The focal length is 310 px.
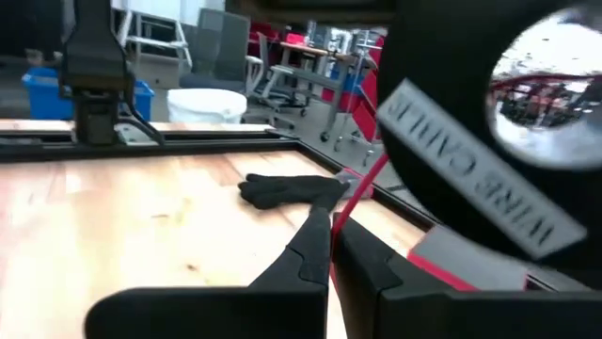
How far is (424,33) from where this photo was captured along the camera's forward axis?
0.202 ft

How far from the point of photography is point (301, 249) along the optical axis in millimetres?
74

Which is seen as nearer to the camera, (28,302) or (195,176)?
(28,302)

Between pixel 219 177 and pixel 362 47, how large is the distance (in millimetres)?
3011

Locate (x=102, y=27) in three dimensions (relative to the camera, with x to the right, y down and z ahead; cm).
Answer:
(-25.2, -18.0, 38.1)

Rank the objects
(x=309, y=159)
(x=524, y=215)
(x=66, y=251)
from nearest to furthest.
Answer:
(x=524, y=215)
(x=66, y=251)
(x=309, y=159)

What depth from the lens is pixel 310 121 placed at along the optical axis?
13.222 feet

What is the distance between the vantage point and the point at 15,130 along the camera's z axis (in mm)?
427

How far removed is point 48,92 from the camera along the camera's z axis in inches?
55.81

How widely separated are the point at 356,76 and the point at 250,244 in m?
3.13

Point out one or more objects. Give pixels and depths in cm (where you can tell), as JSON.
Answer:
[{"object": "glove", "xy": [286, 191], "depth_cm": 43.9}, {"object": "red cord", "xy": [357, 191]}]

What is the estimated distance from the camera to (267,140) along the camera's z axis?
0.63 m

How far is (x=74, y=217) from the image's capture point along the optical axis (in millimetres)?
313

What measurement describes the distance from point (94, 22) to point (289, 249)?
44.3 centimetres

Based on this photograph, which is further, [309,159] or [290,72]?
[290,72]

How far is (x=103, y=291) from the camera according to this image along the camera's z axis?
240 millimetres

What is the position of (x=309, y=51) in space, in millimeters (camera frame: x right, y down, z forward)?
(86, -1393, 3550)

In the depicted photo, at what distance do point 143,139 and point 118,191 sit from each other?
0.13 metres
